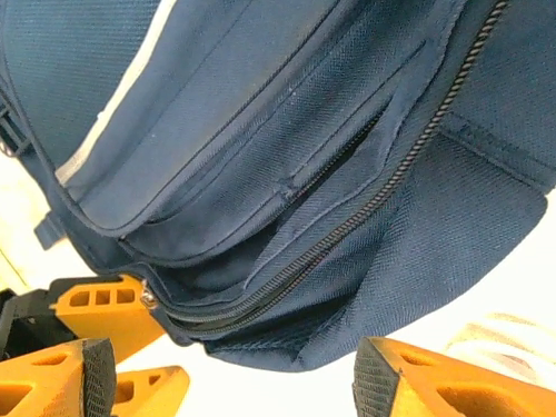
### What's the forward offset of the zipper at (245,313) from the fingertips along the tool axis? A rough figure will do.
8 centimeters

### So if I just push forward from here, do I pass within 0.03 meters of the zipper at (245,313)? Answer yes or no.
no

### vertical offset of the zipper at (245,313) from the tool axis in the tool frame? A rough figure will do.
down 5 centimeters

